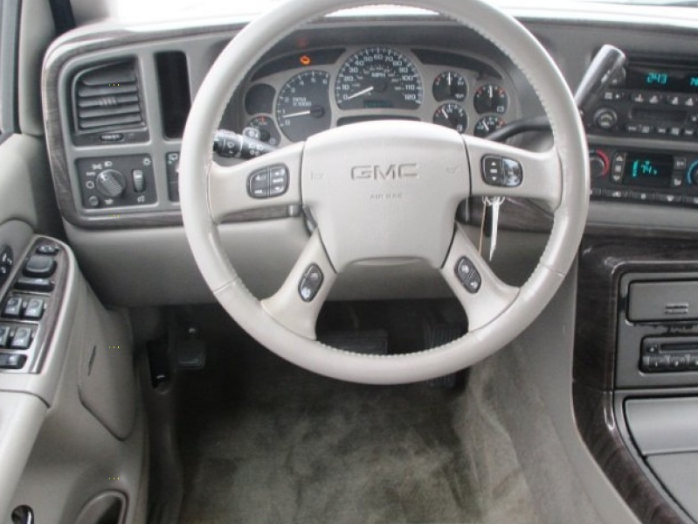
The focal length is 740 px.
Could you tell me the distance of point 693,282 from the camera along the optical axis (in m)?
1.46

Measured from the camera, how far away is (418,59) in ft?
4.73

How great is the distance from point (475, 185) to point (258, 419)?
1294 millimetres

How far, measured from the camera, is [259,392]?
2.23 meters

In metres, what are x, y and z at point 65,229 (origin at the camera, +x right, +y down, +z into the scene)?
(-0.59, -0.07, 1.58)

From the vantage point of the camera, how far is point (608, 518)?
1.39 m

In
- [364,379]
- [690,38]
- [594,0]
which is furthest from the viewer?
[594,0]

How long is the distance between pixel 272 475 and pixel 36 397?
3.07 feet

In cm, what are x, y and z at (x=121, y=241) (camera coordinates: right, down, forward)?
(-47, -4, 156)

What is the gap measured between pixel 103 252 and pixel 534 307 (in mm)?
932

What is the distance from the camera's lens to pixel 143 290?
66.8 inches

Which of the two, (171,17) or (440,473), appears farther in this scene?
(440,473)

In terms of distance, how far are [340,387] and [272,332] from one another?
1176 millimetres

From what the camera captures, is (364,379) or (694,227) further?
(694,227)

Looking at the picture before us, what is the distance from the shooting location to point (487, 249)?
4.87 feet

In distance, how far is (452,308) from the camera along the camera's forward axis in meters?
2.05

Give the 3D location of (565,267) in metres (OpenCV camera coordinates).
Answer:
(0.32, 0.01, 1.09)

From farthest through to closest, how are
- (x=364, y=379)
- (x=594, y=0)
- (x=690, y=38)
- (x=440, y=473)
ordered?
(x=440, y=473) → (x=594, y=0) → (x=690, y=38) → (x=364, y=379)

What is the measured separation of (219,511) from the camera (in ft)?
6.29

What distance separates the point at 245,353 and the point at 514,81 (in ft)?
3.97

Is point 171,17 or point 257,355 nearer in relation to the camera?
point 171,17

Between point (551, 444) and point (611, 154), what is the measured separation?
68cm

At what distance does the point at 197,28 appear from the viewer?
137 cm
